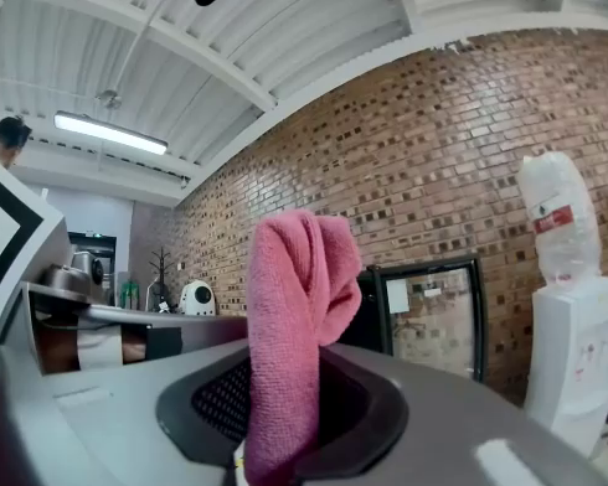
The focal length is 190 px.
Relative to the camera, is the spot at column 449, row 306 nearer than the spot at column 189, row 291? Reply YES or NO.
YES.

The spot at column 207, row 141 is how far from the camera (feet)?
6.4

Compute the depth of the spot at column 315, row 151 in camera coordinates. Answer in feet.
4.0

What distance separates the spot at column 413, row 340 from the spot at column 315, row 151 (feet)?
3.9

